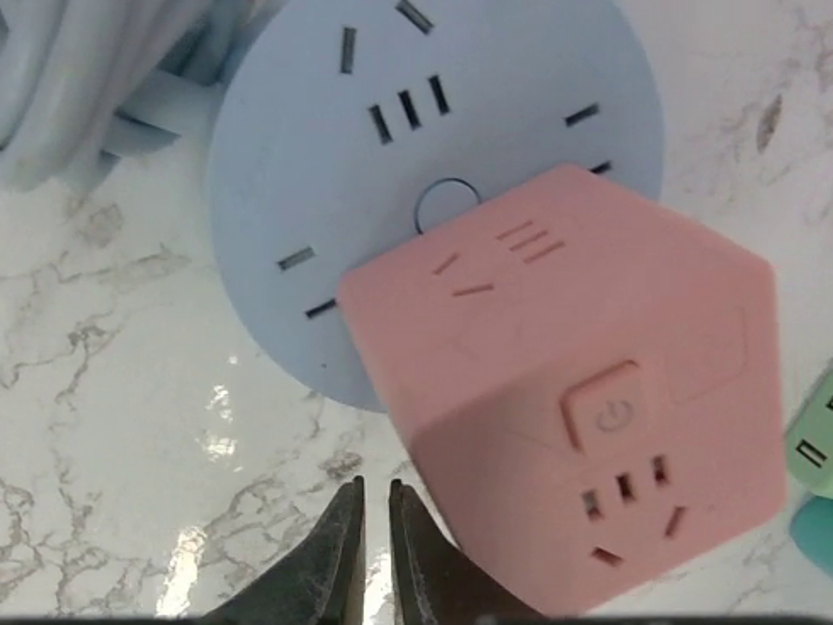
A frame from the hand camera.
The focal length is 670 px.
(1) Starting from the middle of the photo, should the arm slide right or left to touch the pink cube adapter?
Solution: right
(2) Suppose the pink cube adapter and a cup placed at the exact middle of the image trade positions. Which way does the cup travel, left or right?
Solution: right
